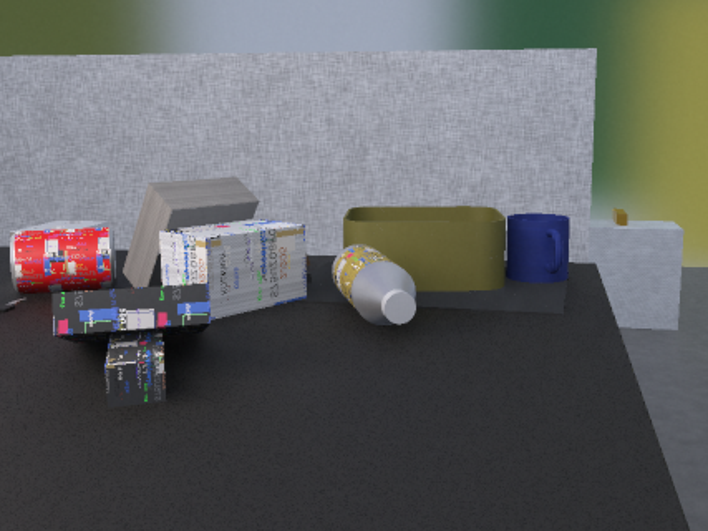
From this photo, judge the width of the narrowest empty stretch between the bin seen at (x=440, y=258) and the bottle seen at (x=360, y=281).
2.6 cm
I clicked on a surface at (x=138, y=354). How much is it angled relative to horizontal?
1 deg
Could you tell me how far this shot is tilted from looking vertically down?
79 deg
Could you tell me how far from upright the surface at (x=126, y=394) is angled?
0 deg
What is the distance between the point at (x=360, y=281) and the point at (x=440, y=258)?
18.8 cm
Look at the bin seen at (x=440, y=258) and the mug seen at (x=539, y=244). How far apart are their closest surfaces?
0.8 cm
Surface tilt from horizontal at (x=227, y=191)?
32 deg
